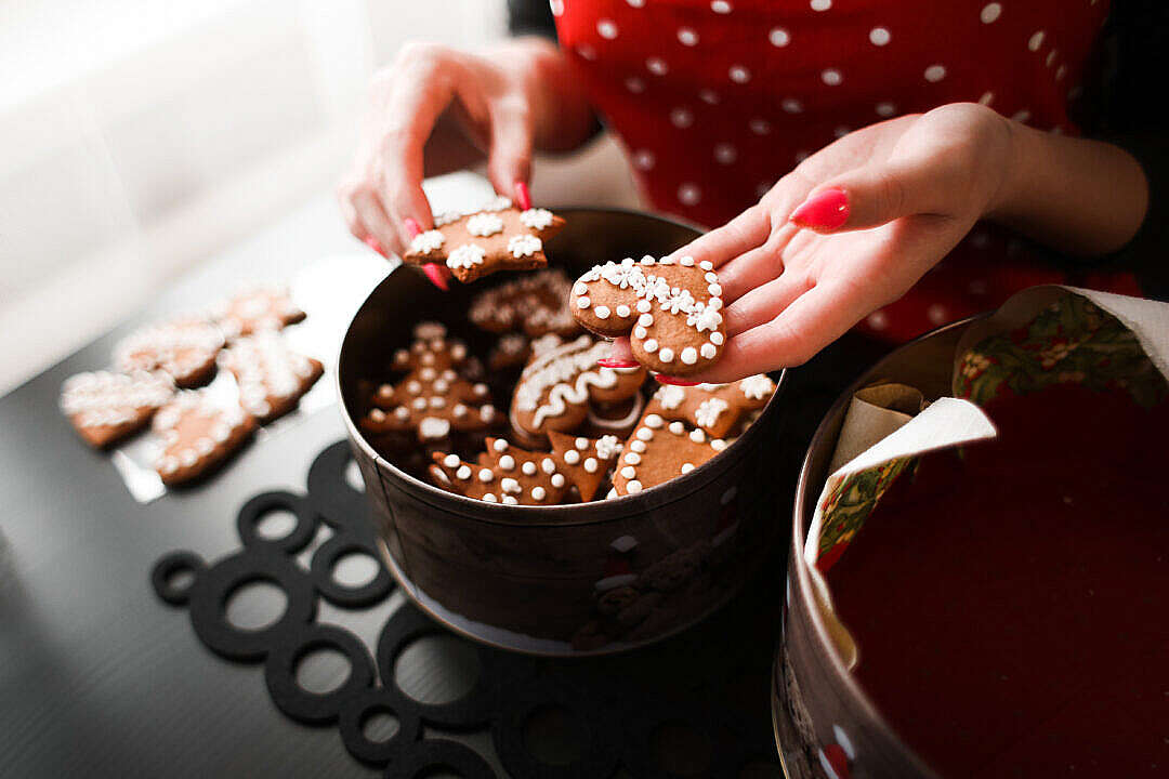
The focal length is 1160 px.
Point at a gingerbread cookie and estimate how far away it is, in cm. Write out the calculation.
Position in the image: (486, 240)
Edge pixels: (403, 258), (563, 226)
Apparent span = sqrt((563 - 403)^2 + (258 - 226)^2) = 163 px
Actual span: about 6.0 cm
Distance = focal length * actual span / apparent span = 1160 * 6.0 / 163 = 42.7 cm
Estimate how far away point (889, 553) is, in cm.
40.1
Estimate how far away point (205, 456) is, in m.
0.479
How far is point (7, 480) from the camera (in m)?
0.480
